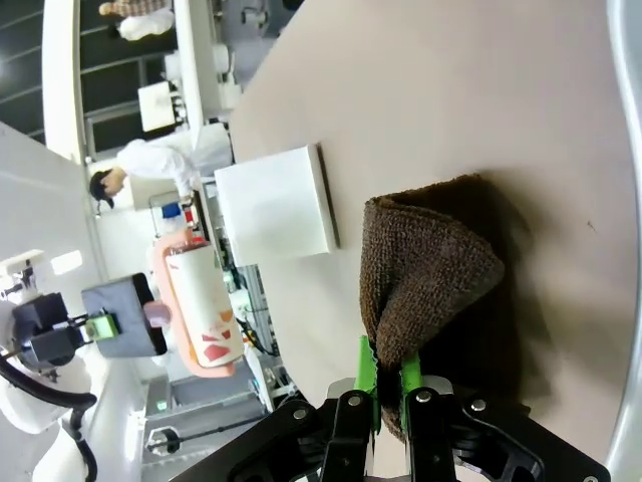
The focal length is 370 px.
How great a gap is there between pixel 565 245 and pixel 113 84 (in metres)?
6.703

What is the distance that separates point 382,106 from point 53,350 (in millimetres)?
365

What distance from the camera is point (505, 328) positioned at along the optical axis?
0.172 meters

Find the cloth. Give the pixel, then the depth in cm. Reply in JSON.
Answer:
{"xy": [425, 265], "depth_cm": 12.1}

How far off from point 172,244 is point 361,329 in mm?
195

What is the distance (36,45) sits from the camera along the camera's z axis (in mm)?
4074

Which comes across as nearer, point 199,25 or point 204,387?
point 199,25

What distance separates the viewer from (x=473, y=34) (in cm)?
13.9

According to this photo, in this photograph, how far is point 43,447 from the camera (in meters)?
1.839

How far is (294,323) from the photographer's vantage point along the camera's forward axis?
23.92 inches

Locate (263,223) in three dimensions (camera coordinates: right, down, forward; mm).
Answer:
(-50, -27, 343)

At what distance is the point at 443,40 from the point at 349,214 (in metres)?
0.178

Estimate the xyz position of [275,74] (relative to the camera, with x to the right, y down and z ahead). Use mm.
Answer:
(-48, -211, 401)

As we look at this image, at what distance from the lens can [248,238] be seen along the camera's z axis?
0.351 metres

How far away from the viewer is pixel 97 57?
484.9cm

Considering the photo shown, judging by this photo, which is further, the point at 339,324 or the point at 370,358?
the point at 339,324

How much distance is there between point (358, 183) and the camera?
287mm

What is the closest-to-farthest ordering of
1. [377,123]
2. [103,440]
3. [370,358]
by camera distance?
[370,358] → [377,123] → [103,440]
